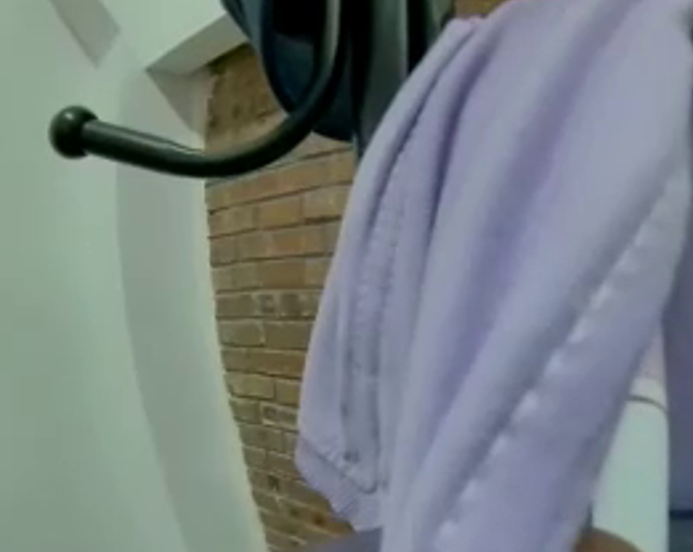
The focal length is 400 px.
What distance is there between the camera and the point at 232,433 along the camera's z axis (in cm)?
93.6

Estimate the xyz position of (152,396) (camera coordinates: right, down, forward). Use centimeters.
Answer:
(-40.7, 23.4, 82.0)

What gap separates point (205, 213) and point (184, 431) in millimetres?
472

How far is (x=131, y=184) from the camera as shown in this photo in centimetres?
82.3

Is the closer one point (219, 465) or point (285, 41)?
point (285, 41)

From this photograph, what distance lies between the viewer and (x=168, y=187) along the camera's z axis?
88.1cm

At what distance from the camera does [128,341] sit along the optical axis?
0.800 m

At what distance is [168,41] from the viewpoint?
763 millimetres

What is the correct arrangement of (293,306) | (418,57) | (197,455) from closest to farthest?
(418,57) → (293,306) → (197,455)

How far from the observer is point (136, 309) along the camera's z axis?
2.677ft

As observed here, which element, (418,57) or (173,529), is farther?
(173,529)

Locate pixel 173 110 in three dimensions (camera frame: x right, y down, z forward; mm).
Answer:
(-388, -359, 890)

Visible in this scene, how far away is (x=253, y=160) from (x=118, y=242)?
29.88 inches

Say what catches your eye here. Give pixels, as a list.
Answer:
- garment (508, 346)

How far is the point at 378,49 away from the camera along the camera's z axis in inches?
5.82

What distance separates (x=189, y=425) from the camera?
866mm

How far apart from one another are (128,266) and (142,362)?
187mm

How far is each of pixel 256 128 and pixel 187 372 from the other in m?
0.522
